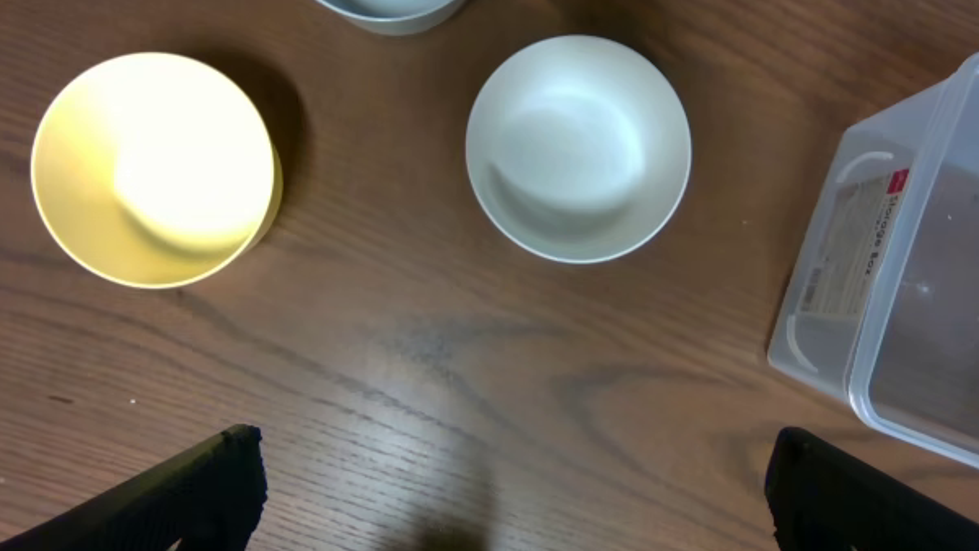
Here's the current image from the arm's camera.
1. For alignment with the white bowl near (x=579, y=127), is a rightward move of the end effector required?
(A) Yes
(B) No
(A)
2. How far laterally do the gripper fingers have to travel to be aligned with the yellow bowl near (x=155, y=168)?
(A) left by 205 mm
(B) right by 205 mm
(A)
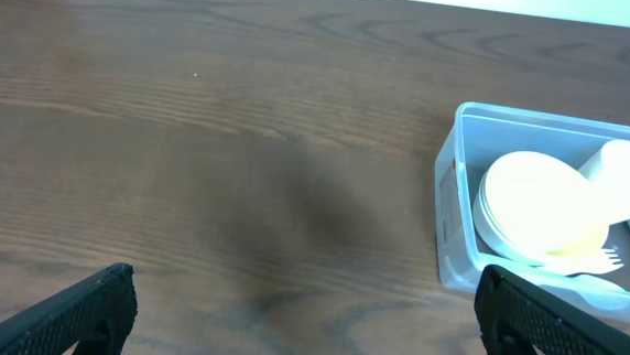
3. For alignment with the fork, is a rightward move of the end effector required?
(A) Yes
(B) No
(A)
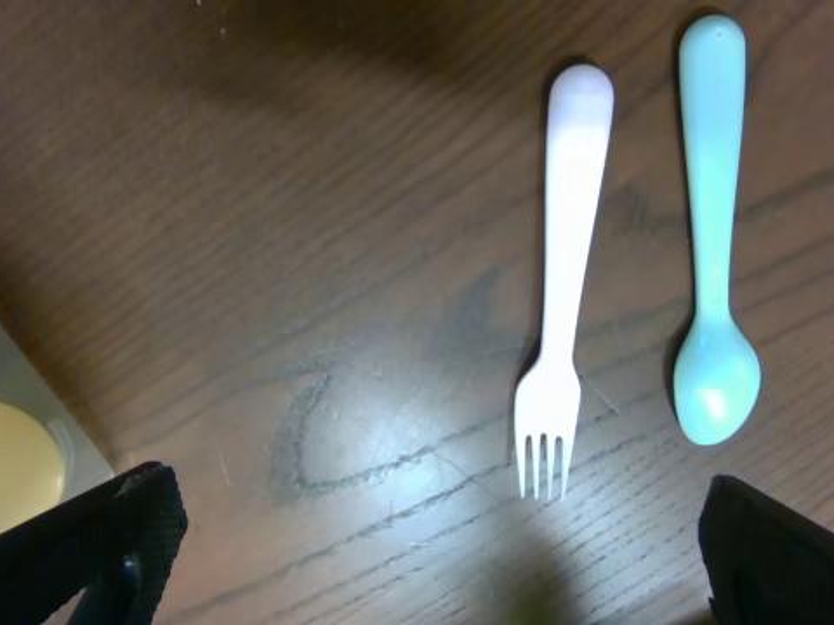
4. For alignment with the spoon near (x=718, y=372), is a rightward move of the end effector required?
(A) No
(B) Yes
(B)
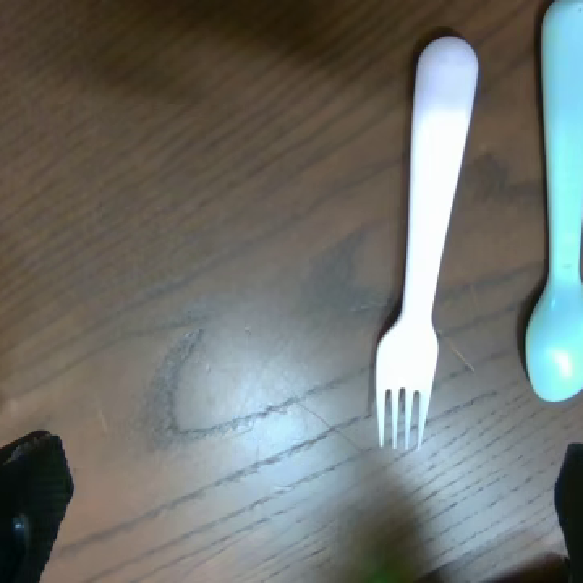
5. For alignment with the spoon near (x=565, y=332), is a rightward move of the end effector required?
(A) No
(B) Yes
(B)
